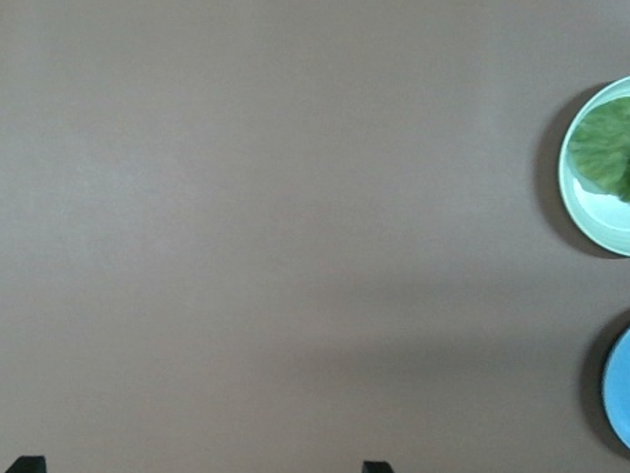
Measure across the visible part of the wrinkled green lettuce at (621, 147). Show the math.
Real span ≈ 10.9 cm
Edge pixels: (621, 98), (621, 199)
Span in the image = 199 - 98 = 101 px
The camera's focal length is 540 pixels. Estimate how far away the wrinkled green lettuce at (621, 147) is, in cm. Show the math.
Distance from the camera = focal length * real span / span in the image = 540 * 10.9 / 101 = 58.3 cm
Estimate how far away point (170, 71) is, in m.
0.593
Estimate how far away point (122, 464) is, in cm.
63.1
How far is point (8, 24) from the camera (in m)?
0.590
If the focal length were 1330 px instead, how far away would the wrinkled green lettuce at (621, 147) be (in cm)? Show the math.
Distance from the camera = focal length * real span / span in the image = 1330 * 10.9 / 101 = 143.5 cm
